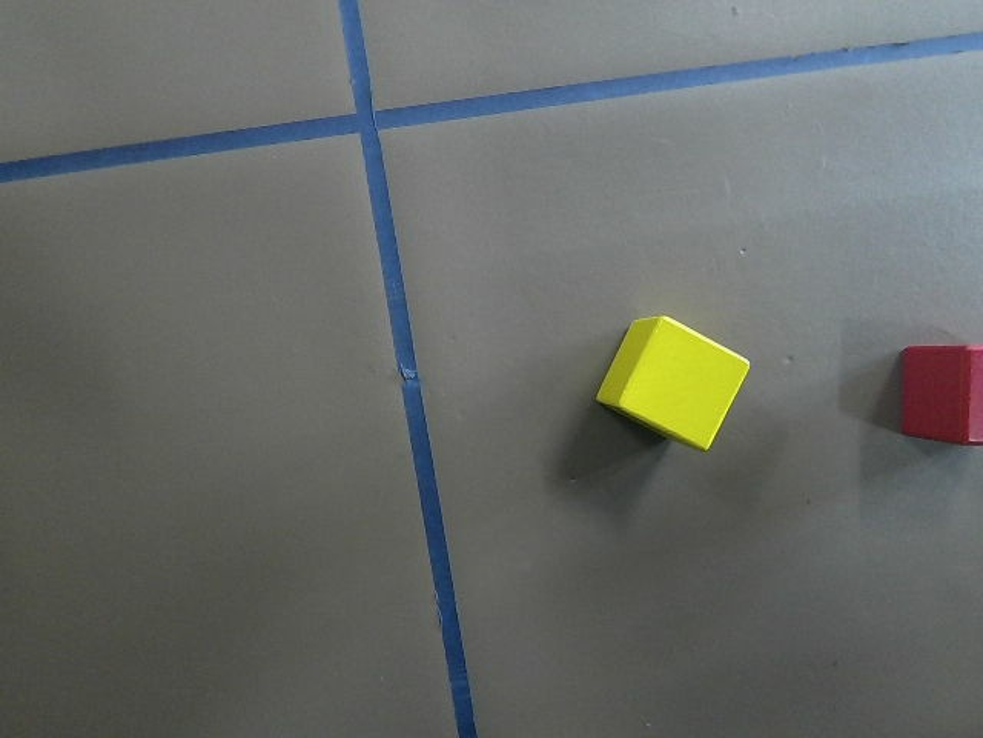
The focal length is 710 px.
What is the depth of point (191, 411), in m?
0.366
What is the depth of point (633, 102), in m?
0.382
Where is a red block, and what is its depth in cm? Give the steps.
Position in the image: (943, 375)
Opposite edges: (942, 346), (942, 440)
Size in pixels = 440 - 346 = 94 px
True size ≈ 4.8 cm
Depth = focal length * true size / size in pixels = 710 * 4.8 / 94 = 36.3 cm
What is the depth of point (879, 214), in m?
0.393
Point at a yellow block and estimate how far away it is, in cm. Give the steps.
Position in the image: (673, 380)
Opposite edges: (618, 351), (729, 407)
Size in pixels = sqrt((729 - 618)^2 + (407 - 351)^2) = 124 px
True size ≈ 6.1 cm
Depth = focal length * true size / size in pixels = 710 * 6.1 / 124 = 34.9 cm
